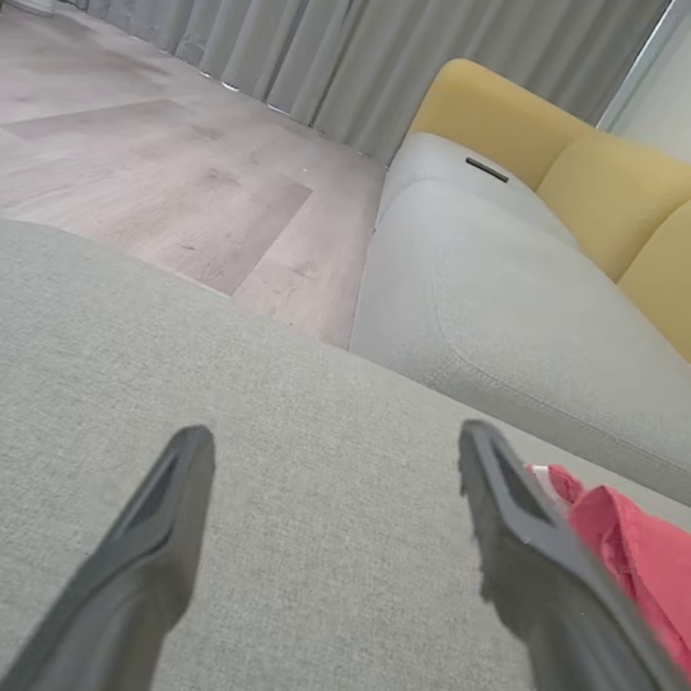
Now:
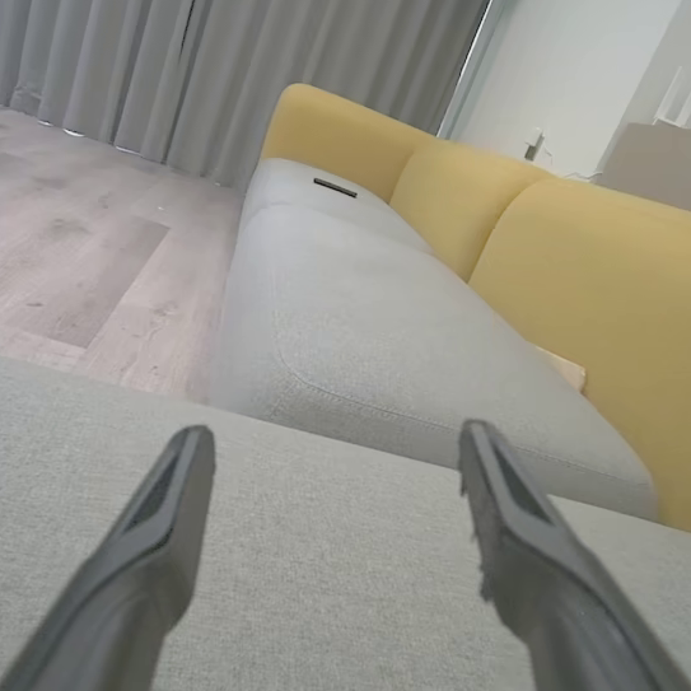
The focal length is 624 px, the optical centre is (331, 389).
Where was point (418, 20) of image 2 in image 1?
[595, 5]
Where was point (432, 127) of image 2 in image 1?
[592, 118]
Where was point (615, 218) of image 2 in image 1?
out of view
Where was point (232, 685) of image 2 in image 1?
[446, 633]
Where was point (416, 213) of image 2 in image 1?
[565, 207]
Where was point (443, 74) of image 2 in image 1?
[613, 64]
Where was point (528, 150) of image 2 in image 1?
out of view
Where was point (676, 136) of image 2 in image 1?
out of view
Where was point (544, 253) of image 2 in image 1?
out of view
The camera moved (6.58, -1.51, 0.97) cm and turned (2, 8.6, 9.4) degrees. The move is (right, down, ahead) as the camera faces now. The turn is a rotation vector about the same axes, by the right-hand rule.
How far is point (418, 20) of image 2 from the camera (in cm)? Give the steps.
In image 1: (595, 5)
Lens distortion: too large to triangulate
Estimated depth ≈ 340.0 cm
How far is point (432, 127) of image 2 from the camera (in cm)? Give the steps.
In image 1: (592, 118)
Lens distortion: small
Without the rotation = (592, 118) rotated by (-2, -8.6, -9.4) degrees = (443, 125)
Disparity in x = 443 - 432 = 11 px
Pixels from centre = 443 - 331 = 112 px
Depth = (focal length · move right - pixels from centre · move ahead) / disparity = (624 · 6.58 - 112 · 0.97) / 11 = (4105.92 - 108.64) / 11 = 3997.28 / 11 = 363.4 cm
